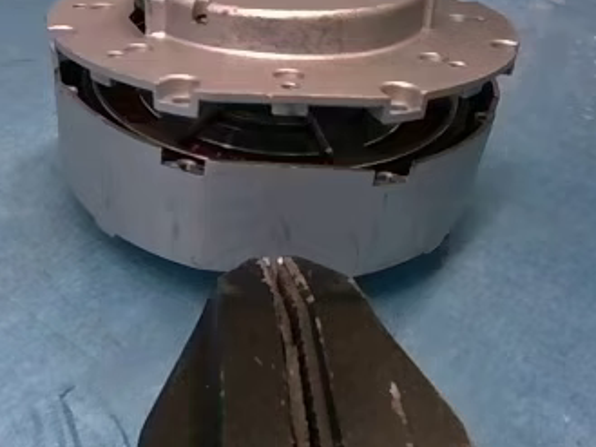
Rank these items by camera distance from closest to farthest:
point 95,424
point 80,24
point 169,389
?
1. point 169,389
2. point 95,424
3. point 80,24

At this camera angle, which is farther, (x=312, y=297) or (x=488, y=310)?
(x=488, y=310)

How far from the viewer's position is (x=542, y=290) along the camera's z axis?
0.152 meters

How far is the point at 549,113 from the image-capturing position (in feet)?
0.727

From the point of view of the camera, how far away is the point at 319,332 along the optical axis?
78mm

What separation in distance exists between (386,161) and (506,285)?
44mm

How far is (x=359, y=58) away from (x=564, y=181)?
3.33 inches

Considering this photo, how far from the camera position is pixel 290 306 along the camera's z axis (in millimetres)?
84

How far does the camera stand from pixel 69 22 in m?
0.133

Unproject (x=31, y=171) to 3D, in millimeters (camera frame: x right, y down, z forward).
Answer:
(-62, -12, 161)

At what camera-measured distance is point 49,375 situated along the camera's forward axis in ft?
0.378

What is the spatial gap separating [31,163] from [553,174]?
5.16 inches

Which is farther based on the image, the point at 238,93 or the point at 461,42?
the point at 461,42

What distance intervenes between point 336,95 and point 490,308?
0.187 ft

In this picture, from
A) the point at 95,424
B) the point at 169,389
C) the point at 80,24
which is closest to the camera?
the point at 169,389

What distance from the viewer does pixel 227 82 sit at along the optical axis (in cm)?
11.7

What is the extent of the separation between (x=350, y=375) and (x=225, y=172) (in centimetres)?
5.6

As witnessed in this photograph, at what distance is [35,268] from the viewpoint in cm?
13.5

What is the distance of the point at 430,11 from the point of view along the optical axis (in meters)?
0.146

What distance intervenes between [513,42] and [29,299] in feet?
0.343

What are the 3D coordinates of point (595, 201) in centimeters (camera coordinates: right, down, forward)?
(7.2, -0.5, 18.4)

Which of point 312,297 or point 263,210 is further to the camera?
point 263,210

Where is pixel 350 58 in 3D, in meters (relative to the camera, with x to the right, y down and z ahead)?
(0.009, -0.029, 0.129)
